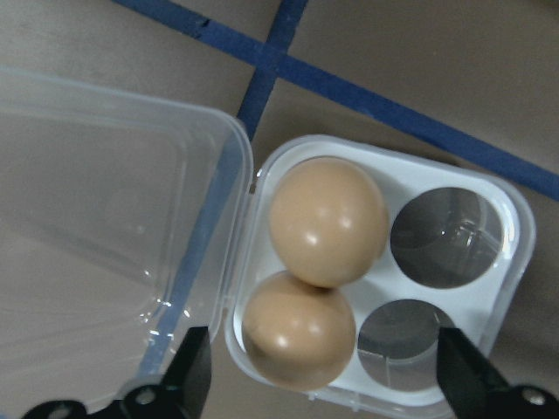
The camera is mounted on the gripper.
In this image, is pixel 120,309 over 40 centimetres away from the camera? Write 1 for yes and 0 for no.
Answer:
0
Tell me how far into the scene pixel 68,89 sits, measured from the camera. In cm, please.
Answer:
18 centimetres.
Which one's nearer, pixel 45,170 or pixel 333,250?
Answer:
Pixel 333,250.
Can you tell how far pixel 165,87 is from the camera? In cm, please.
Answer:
18 centimetres.
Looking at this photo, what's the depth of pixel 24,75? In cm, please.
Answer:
18 centimetres.
